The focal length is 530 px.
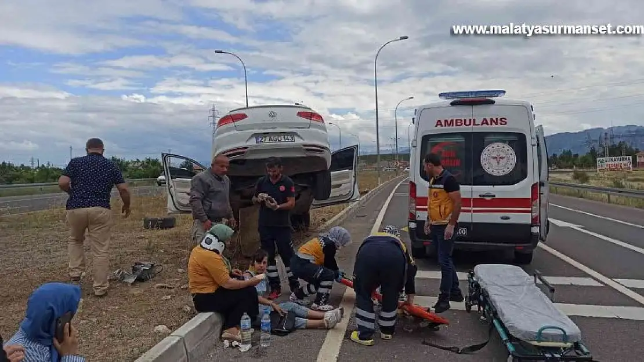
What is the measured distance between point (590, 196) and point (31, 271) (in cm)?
2616

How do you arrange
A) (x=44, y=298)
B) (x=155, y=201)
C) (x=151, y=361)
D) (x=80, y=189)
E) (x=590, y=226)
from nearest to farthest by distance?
(x=44, y=298) → (x=151, y=361) → (x=80, y=189) → (x=590, y=226) → (x=155, y=201)

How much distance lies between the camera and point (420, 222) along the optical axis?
7.95 metres

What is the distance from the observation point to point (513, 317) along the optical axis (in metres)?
4.30

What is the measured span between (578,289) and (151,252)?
664cm

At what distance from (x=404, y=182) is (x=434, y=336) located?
171ft

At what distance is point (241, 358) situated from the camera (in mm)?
4590

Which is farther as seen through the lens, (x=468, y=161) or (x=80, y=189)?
(x=468, y=161)

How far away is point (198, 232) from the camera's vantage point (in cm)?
704

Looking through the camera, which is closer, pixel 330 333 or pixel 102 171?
pixel 330 333

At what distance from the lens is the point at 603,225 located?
544 inches

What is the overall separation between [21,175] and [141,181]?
12.1m

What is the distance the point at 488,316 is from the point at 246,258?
179 inches

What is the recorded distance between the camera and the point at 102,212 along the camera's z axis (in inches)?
245

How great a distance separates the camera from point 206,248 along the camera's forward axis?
195 inches

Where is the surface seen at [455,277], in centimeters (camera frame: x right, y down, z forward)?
(156, 113, 619)

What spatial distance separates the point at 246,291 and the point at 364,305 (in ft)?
3.76

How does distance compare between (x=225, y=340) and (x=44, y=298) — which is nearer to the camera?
(x=44, y=298)

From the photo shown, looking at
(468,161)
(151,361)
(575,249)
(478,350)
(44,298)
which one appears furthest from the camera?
(575,249)

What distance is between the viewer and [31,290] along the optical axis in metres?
6.49

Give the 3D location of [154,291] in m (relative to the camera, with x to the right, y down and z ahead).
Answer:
(-2.05, 1.35, 6.45)

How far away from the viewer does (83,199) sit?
20.1 feet

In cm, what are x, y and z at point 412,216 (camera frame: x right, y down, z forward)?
(138, 55, 808)
